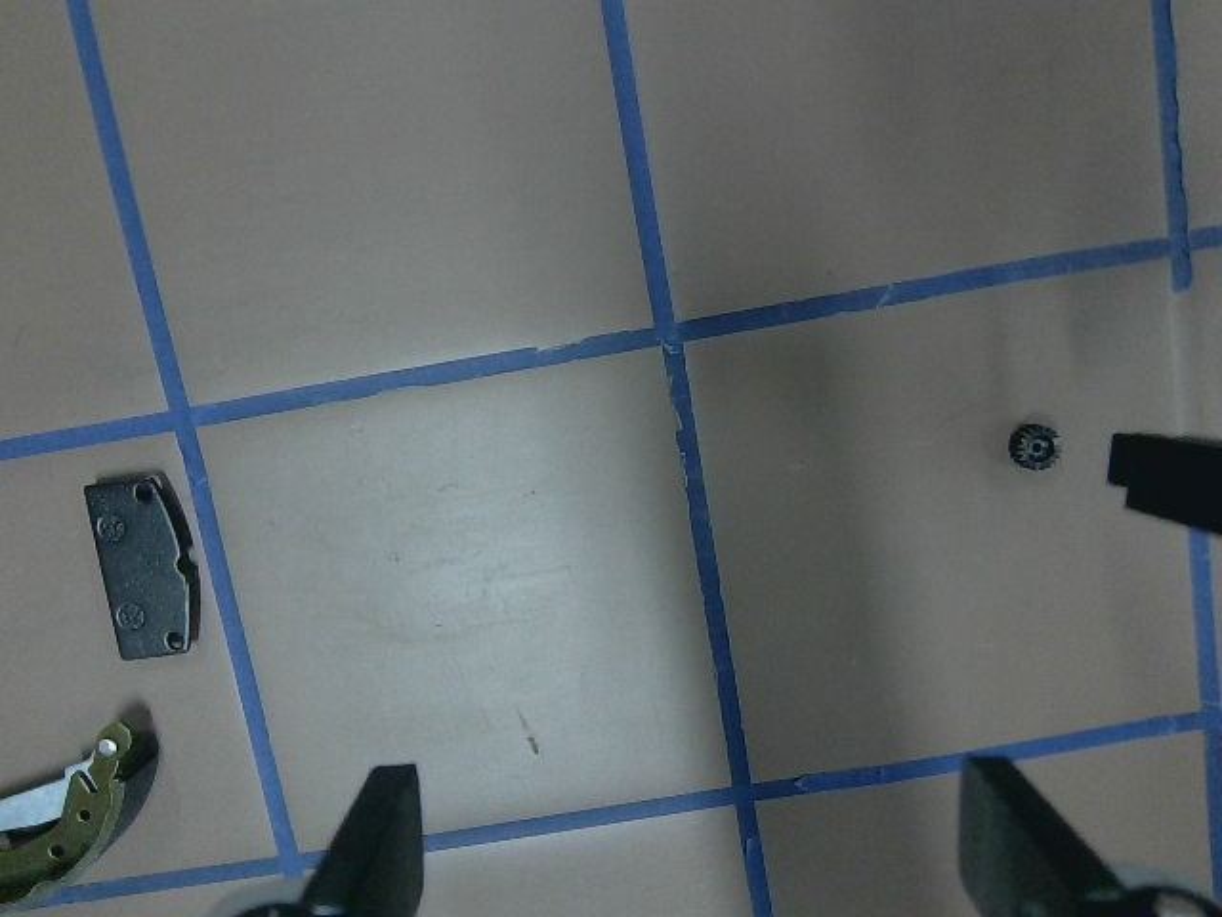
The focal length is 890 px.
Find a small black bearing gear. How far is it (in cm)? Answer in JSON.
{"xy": [1033, 444], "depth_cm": 42.4}
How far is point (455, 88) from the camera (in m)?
0.41
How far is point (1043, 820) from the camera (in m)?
0.12
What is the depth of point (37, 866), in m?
0.45
